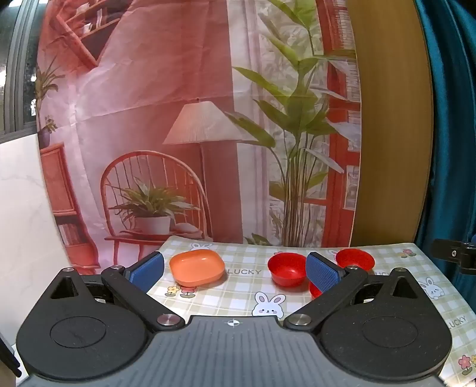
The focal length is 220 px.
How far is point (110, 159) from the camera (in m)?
0.68
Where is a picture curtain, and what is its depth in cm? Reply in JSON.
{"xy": [178, 118], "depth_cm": 61.8}
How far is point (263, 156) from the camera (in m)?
0.65
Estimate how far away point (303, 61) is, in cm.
52.5
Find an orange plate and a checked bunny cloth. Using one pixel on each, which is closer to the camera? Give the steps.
Orange plate: at (196, 268), depth ≈ 61.1 cm
Checked bunny cloth: at (238, 297), depth ≈ 50.3 cm
Compare the depths: 50.3 < 61.1
Closer: checked bunny cloth
